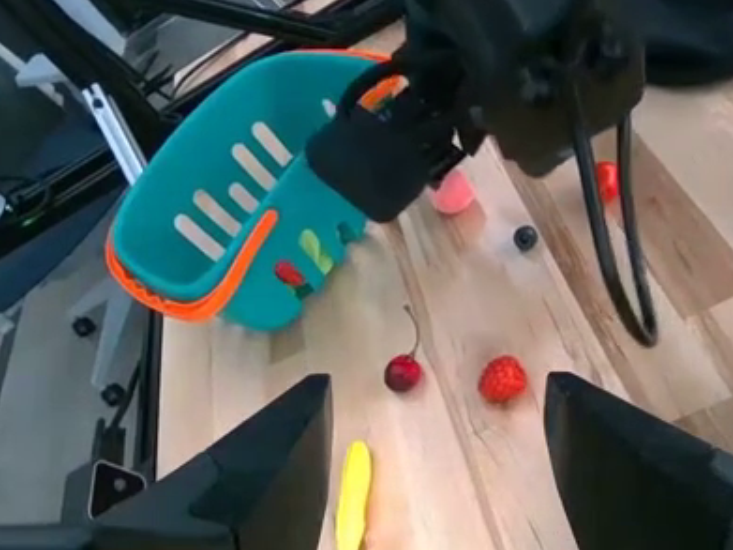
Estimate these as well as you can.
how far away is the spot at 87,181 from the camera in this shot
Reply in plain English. From the viewpoint of this photo, the spot at 87,181 is 75.1 cm away.
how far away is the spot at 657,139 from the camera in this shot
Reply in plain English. From the viewpoint of this photo, the spot at 657,139 is 39.7 cm away.
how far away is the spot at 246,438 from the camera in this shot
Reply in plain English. From the viewpoint of this photo, the spot at 246,438 is 7.8 cm away.
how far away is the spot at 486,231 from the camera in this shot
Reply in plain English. From the viewpoint of this photo, the spot at 486,231 is 42.0 cm away.
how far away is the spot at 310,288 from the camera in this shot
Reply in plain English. From the viewpoint of this photo, the spot at 310,288 is 45.1 cm away.
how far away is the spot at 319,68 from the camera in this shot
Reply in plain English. From the viewpoint of this photo, the spot at 319,68 is 49.6 cm away.
